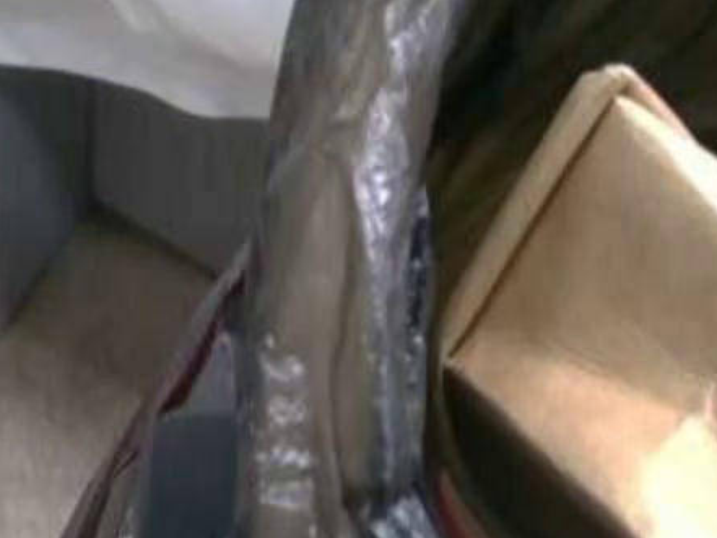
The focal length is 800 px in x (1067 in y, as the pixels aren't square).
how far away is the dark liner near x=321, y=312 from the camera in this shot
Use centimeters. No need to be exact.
11
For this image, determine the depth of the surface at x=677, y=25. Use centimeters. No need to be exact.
20
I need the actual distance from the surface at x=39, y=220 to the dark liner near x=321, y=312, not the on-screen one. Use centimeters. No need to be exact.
49
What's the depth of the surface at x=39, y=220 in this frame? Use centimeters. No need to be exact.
54
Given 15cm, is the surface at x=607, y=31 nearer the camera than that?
no
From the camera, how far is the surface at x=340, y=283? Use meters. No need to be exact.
0.11
